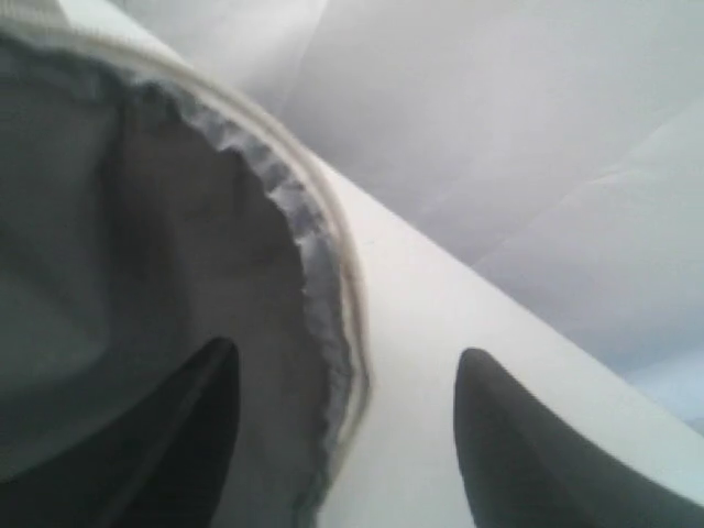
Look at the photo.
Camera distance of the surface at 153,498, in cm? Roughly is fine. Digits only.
7
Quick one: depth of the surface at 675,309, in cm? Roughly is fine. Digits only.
49
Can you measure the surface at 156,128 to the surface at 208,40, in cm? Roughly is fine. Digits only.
34
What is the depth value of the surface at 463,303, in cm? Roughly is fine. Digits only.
41
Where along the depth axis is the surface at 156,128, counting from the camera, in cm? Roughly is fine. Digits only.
16
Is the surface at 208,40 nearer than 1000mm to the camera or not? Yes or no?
Yes
